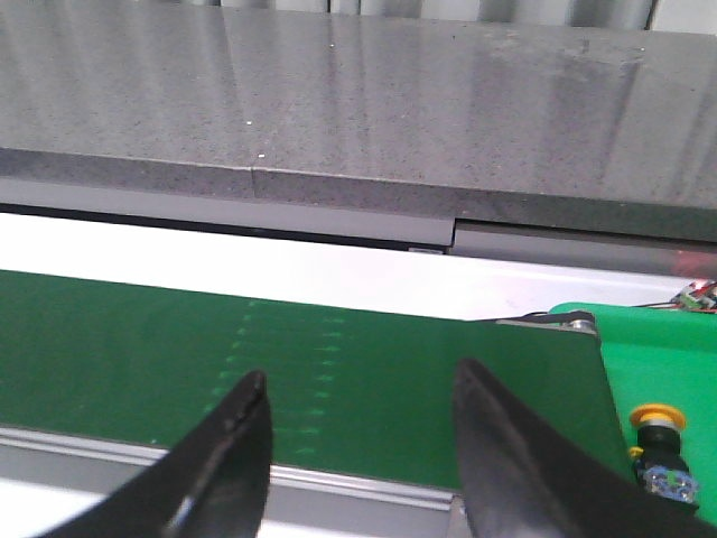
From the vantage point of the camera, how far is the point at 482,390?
97 mm

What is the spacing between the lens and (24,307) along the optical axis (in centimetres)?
45.2

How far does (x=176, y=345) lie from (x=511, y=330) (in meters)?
0.260

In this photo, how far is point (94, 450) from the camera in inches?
14.45

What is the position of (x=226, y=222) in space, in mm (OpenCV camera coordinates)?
(-152, -40, 655)

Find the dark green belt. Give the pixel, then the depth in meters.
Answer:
(281, 348), 0.421 meters

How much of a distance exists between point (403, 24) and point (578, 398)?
0.843 meters

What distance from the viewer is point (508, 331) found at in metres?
0.436

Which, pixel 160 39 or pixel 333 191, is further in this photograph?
pixel 160 39

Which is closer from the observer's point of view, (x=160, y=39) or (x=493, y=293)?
(x=493, y=293)

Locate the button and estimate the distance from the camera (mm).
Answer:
[658, 441], 405 mm

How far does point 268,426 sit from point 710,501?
16.93 inches

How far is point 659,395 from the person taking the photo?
475mm

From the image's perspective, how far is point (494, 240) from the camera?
0.616m

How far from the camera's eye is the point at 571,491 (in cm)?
6.8

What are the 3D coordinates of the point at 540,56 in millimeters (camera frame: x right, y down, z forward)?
(298, -320, 891)

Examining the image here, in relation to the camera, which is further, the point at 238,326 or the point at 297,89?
the point at 297,89

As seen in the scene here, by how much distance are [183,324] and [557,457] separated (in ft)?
1.306

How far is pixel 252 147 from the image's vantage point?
2.066 ft
